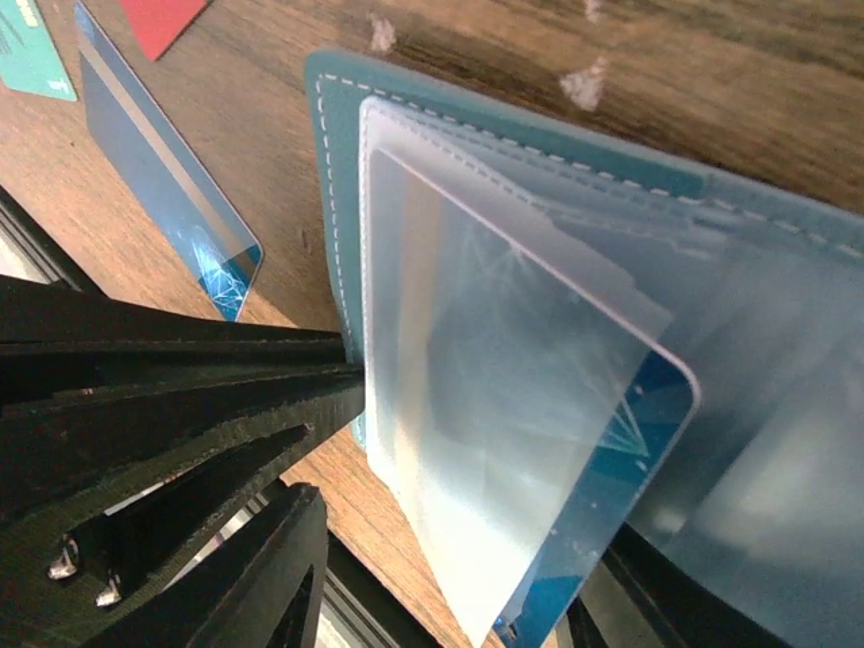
Operator: The blue card located at 203,226 is where the teal-blue card located at 31,66 has to end up. Which way does it move, left or right?
Robot: right
Operator: Image-space vertical direction needed to move the blue card located at 203,226 onto the teal-blue card located at 31,66: up or down?
Robot: up
